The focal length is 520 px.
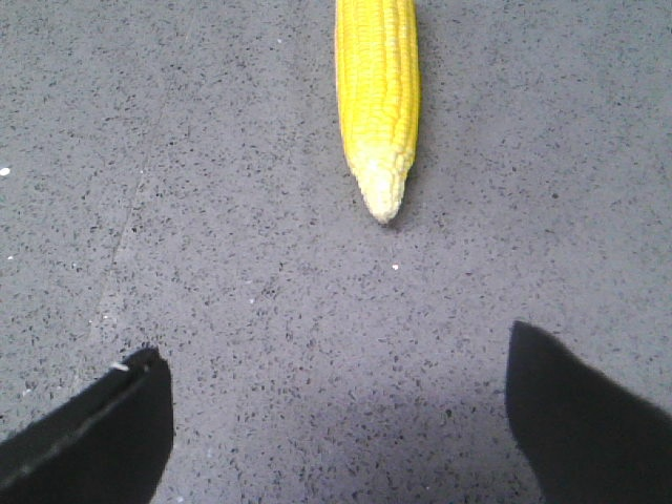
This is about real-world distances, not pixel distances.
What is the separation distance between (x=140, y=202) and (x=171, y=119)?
0.203ft

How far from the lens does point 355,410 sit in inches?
9.33

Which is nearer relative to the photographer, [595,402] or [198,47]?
[595,402]

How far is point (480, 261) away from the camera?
274 mm

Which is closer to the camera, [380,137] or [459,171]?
[380,137]

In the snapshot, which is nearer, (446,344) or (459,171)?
(446,344)

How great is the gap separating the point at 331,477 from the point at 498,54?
28.4 centimetres

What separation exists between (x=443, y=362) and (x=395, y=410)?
0.03 meters

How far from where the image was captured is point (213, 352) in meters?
0.25

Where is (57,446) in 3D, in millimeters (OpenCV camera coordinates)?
(-40, 30, 76)

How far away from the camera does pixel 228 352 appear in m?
0.25

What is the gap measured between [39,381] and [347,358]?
14.4 cm

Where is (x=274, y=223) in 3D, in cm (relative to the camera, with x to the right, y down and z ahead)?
(-3.2, -0.9, 28.5)

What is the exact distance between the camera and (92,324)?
0.26m

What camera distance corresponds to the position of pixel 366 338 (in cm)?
25.3

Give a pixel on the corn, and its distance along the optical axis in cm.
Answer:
[380,95], 27.6 cm

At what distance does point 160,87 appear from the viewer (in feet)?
1.10

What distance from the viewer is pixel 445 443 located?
0.23 metres
